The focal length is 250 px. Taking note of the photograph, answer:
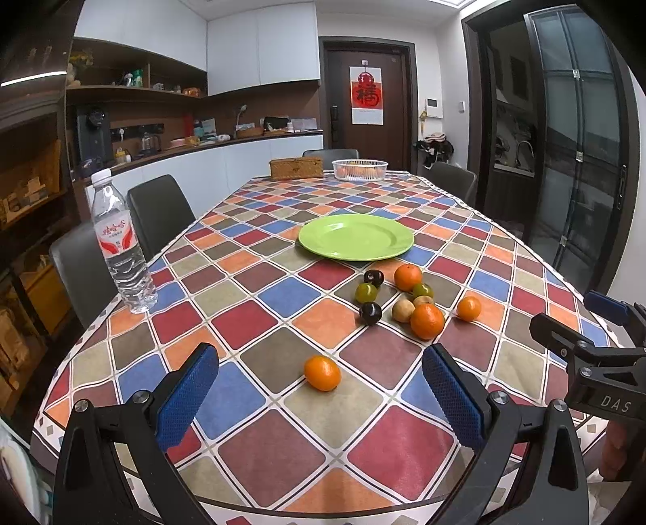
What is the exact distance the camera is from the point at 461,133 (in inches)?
66.53

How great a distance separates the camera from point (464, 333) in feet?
0.832

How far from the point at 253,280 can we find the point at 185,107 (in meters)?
2.430

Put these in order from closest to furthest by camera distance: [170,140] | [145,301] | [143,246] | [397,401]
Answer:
[397,401]
[145,301]
[143,246]
[170,140]

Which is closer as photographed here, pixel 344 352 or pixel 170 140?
pixel 344 352

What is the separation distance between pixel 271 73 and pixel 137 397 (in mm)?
2321

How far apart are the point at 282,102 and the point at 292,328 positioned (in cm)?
237.9

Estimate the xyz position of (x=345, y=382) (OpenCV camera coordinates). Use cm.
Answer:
(2.4, 10.0, 21.6)

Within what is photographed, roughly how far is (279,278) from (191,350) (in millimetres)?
172

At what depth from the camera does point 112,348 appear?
243 mm

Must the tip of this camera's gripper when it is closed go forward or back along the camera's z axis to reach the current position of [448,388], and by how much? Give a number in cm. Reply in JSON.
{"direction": "back", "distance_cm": 5.3}

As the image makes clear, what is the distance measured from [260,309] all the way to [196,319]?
0.297 ft

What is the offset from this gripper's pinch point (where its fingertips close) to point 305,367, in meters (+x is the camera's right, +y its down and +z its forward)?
(-0.013, 0.047, 0.078)

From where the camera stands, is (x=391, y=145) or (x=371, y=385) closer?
(x=371, y=385)

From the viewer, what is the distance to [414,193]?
81.6cm

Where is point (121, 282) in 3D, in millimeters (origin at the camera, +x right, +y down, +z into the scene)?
(-285, 12, 273)

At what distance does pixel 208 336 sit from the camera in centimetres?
27.2

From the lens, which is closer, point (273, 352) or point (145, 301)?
point (273, 352)

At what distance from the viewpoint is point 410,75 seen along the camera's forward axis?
1762mm

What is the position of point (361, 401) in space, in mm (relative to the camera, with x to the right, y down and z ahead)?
(37, 112, 197)

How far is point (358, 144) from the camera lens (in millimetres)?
2327

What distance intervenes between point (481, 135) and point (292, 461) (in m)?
2.306

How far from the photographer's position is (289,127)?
199.6cm

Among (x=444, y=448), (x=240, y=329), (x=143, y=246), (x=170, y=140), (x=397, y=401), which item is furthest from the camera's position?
(x=170, y=140)

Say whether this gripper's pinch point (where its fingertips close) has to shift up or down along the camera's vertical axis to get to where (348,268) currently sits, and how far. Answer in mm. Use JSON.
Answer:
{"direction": "up", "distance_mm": 45}

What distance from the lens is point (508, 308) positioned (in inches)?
10.98

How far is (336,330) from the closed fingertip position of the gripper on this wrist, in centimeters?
14.9
